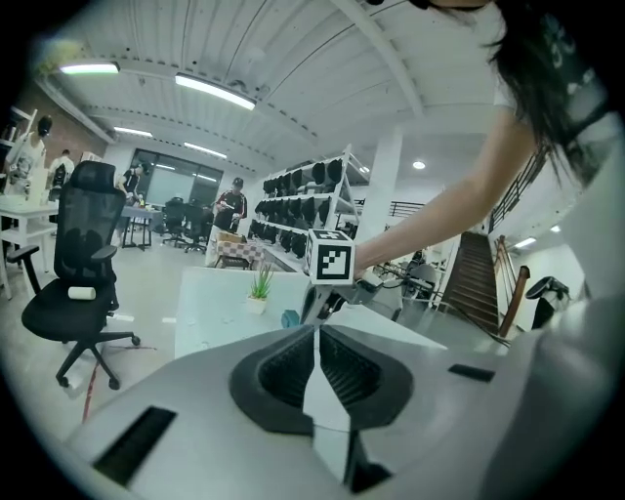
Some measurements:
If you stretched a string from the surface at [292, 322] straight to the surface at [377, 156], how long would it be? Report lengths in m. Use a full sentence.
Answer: A string stretched from the surface at [292, 322] to the surface at [377, 156] would measure 2.02 metres.
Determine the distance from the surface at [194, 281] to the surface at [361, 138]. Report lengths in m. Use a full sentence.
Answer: A straight line from the surface at [194, 281] to the surface at [361, 138] would be 2.78 metres long.
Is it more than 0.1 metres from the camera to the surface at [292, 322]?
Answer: Yes.
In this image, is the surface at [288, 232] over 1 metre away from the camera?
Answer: Yes.
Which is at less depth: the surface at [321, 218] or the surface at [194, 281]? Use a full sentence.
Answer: Of the two, the surface at [321, 218] and the surface at [194, 281], the one nearest the camera is the surface at [194, 281].
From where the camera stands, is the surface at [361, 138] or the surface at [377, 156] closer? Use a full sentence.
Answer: When the surface at [361, 138] and the surface at [377, 156] are compared by distance to the camera, the closer is the surface at [377, 156].
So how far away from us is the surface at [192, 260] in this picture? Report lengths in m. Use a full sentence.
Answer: The camera is separated from the surface at [192, 260] by 2.40 metres.
